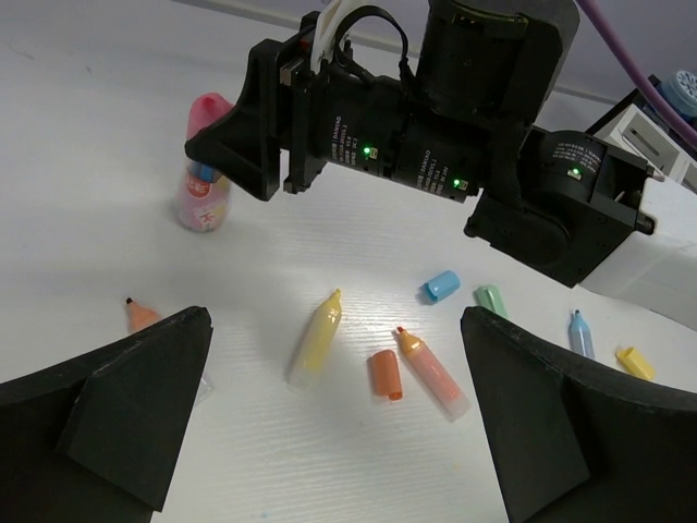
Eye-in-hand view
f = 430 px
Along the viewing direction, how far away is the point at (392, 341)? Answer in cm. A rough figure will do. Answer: 42 cm
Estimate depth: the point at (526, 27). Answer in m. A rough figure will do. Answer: 0.18 m
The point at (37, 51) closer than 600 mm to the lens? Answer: yes
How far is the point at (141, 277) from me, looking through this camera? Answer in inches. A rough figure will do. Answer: 14 in
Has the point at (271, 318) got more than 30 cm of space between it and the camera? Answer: yes
